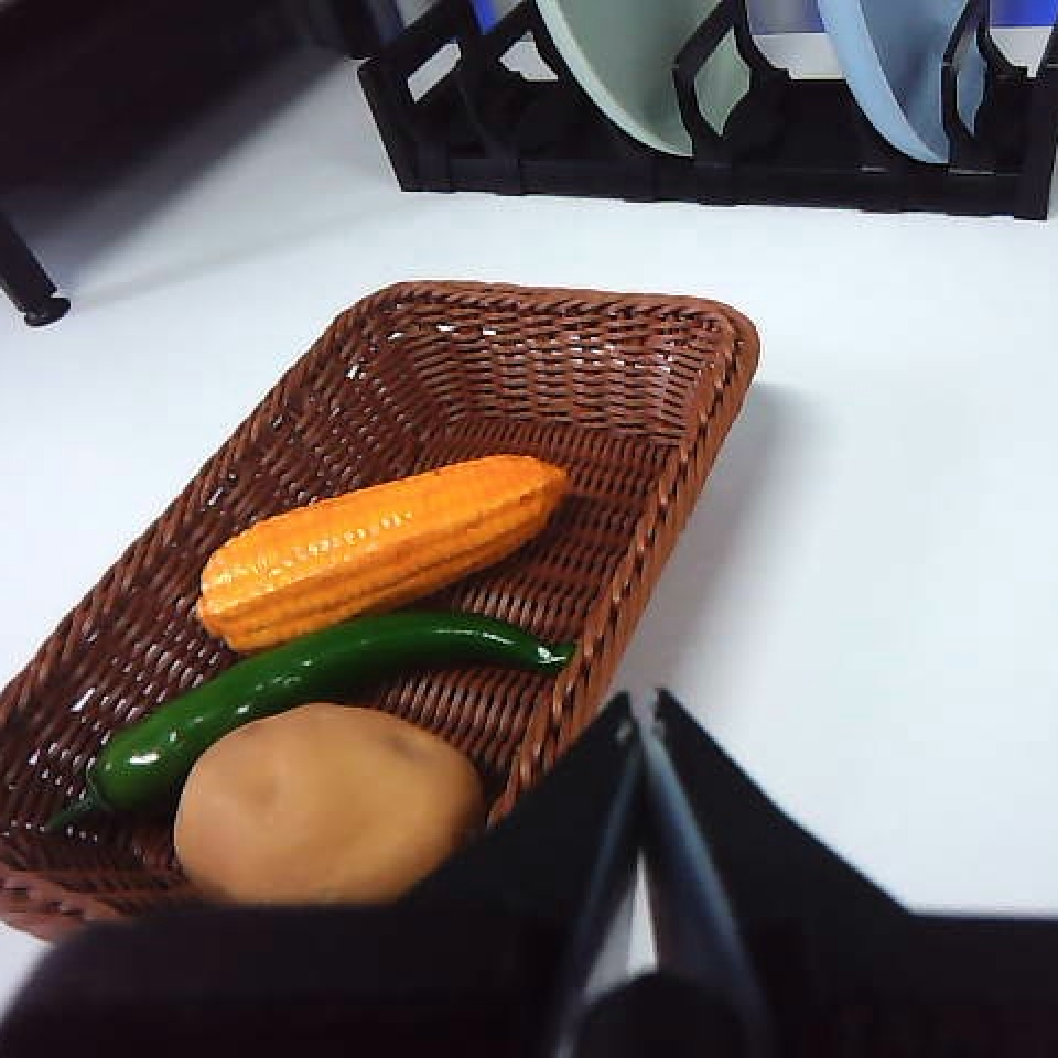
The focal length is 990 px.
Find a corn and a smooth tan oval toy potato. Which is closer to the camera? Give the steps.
Corn: pixel (309, 567), depth ≈ 34.6 cm
Smooth tan oval toy potato: pixel (325, 803), depth ≈ 27.1 cm
Comparison: 27.1 < 34.6
Answer: smooth tan oval toy potato
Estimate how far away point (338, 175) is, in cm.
72.2
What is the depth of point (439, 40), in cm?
68.7
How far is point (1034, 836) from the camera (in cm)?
30.3
